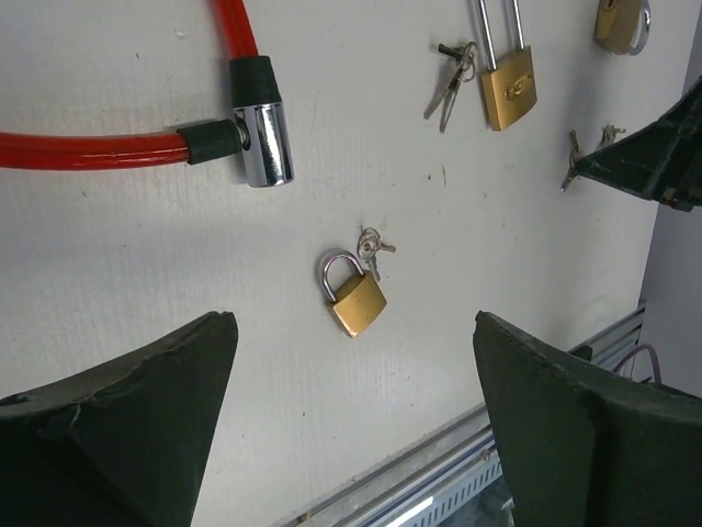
Query: Range to the small padlock at (x=508, y=81)?
Result: 32.3 cm
Query: Quick sanity check: is the brass padlock at (x=357, y=304) closer than 10 cm to the end effector tips?
Result: no
Query: Must the end effector translate rightward to align with the small padlock at (x=508, y=81)?
Result: yes
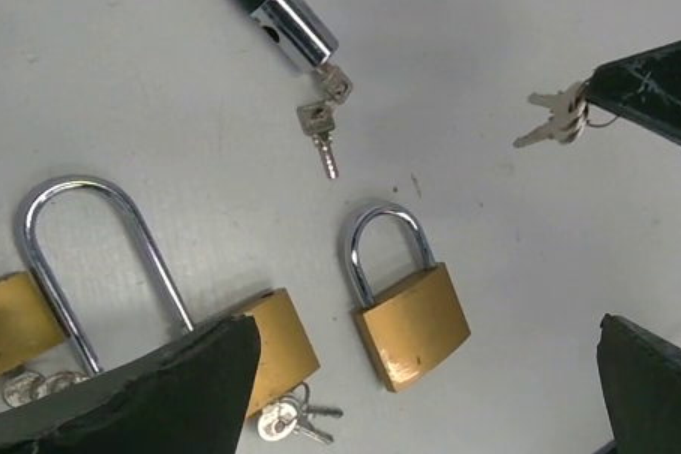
Query: Range to the brass padlock at (x=288, y=358)?
Result: 28.4 cm
Query: Must the end effector translate rightward to align with the brass padlock at (x=288, y=358)?
Result: no
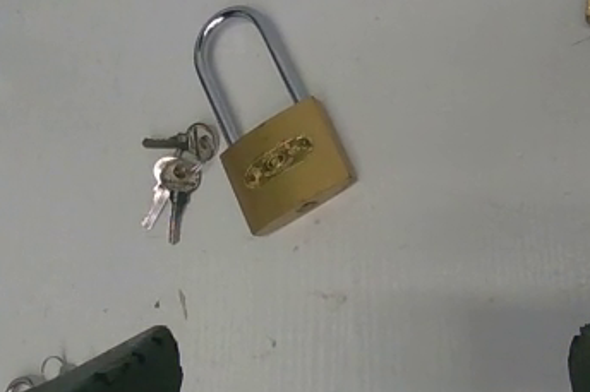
Query: Range to the brass padlock at (x=285, y=166)?
Result: 31.0 cm
Query: Must the end effector translate rightward to align with the brass padlock at (x=285, y=166)?
Result: no
